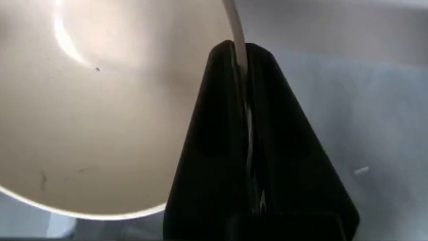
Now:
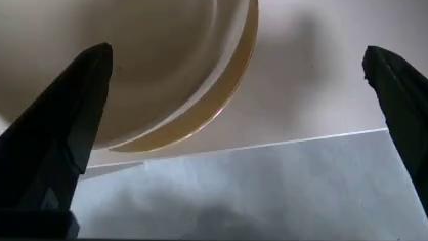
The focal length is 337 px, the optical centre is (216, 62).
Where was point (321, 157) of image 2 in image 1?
[392, 99]
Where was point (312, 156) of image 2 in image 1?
[384, 96]
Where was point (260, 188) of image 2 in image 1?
[324, 108]
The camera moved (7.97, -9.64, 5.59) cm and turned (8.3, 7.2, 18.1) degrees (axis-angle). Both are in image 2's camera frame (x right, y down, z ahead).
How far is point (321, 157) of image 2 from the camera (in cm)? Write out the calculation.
Match in image 1: (392, 99)
Lens distortion: small
Without the rotation = (392, 99) rotated by (-8.3, -7.2, -18.1) degrees = (354, 97)
Shift in y = 97 − 157 = -60 px
Pixels from centre = 97 − 62 = 35 px
Depth = (focal length × move down − pixels from centre × move ahead) ÷ shift = (337 × (-9.64) − 35 × 5.59) ÷ (-60) = (-3248.68 − 195.65) ÷ (-60) = -3444.33 ÷ (-60) = 57.4 cm
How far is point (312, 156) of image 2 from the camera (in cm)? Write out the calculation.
Match in image 1: (384, 96)
Lens distortion: small
Without the rotation = (384, 96) rotated by (-8.3, -7.2, -18.1) degrees = (346, 96)
Shift in y = 96 − 156 = -60 px
Pixels from centre = 96 − 62 = 34 px
Depth = (focal length × move down − pixels from centre × move ahead) ÷ shift = (337 × (-9.64) − 34 × 5.59) ÷ (-60) = (-3248.68 − 190.06) ÷ (-60) = -3438.74 ÷ (-60) = 57.3 cm
